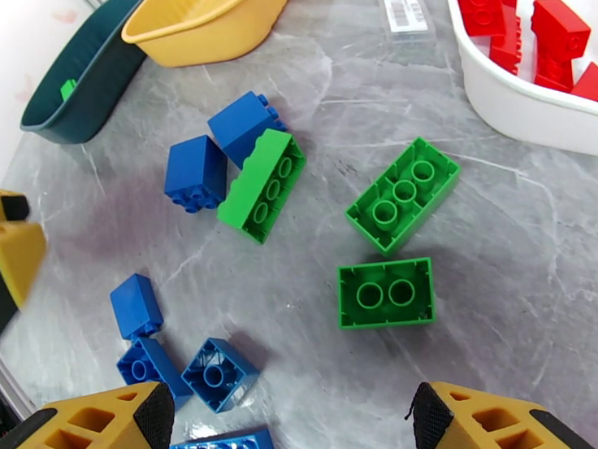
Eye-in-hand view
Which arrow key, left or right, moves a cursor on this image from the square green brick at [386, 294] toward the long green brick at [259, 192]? Left.
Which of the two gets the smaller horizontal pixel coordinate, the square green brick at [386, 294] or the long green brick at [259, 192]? The long green brick.
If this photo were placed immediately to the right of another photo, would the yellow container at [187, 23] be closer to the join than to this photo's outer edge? Yes.
